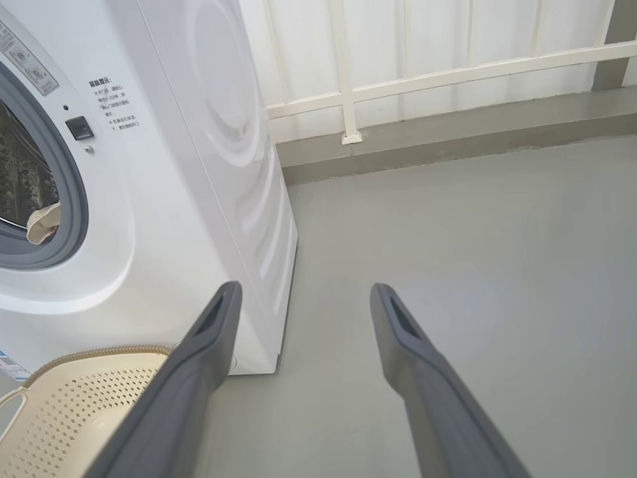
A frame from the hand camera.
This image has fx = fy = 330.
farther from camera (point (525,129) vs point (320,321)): point (525,129)
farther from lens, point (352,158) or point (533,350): point (352,158)
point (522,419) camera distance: 41 centimetres
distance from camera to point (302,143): 120 centimetres
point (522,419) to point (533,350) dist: 11 centimetres
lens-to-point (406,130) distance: 112 centimetres
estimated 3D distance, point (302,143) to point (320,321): 78 centimetres
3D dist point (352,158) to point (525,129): 50 centimetres
